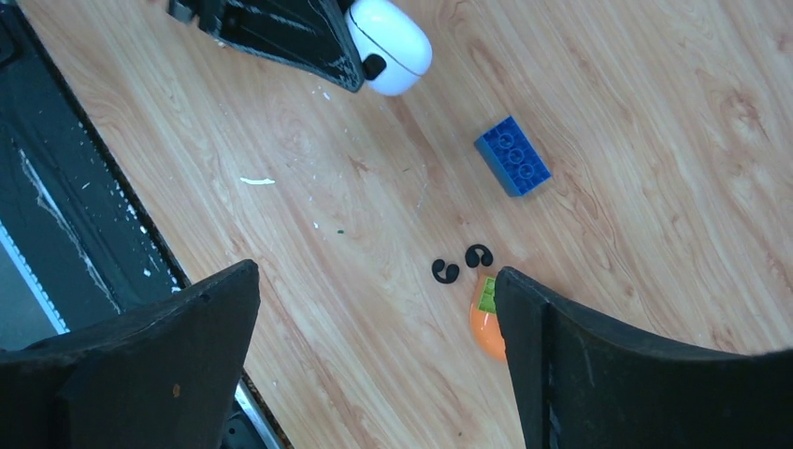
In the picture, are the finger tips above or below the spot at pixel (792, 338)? above
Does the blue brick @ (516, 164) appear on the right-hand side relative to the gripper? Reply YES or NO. YES
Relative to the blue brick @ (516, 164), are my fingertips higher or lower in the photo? lower
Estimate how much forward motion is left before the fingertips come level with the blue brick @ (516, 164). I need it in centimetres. ~18.2 centimetres
